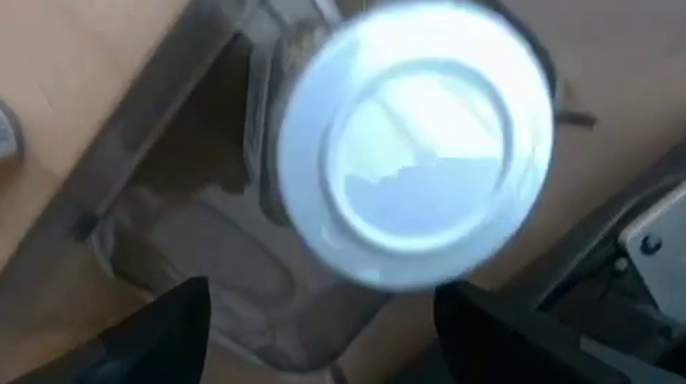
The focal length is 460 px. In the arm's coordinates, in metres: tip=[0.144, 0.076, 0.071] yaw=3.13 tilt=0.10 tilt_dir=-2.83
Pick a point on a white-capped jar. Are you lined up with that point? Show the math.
White-capped jar: at (416, 142)
Where the gripper would land: (296, 200)
Offset right in the image ≈ 0.009 m
Offset up in the image ≈ 0.040 m
Image right, in the arm's axes = (cos(yaw), sin(yaw)) = (cos(3.13), sin(3.13)) = (-1.000, 0.012)
Image up, in the arm's axes = (-sin(yaw), cos(yaw)) = (-0.012, -1.000)
Move = offset right × image right + offset up × image up = 0.009 × (-1.000, 0.012) + 0.040 × (-0.012, -1.000) = (-0.009, -0.040) m
Goal = tip + move = (0.144, 0.076) + (-0.009, -0.040) = (0.135, 0.036) m
Length of the move = √((-0.009)² + (-0.040)²) = 0.041 m
Lined up (within 0.02 m)? 0.041 ≥ 0.02, so no
